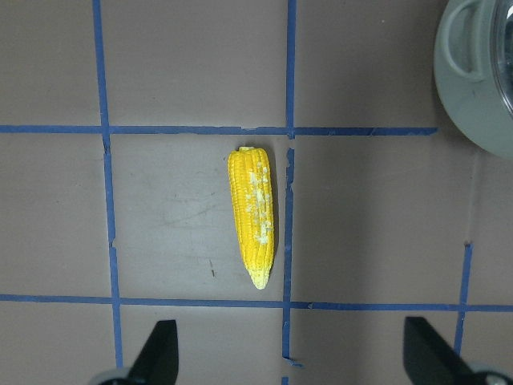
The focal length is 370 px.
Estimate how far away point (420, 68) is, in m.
0.45
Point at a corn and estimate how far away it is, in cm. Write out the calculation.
Position in the image: (248, 164)
Opposite edges: (246, 147), (262, 288)
Span in the image = √((262 - 246)² + (288 - 147)²) = 142 px
True span ≈ 18.7 cm
Depth = focal length · true span / span in the image = 370 · 18.7 / 142 = 48.7 cm
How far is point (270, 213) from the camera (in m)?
0.47
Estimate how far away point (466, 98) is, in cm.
39.2
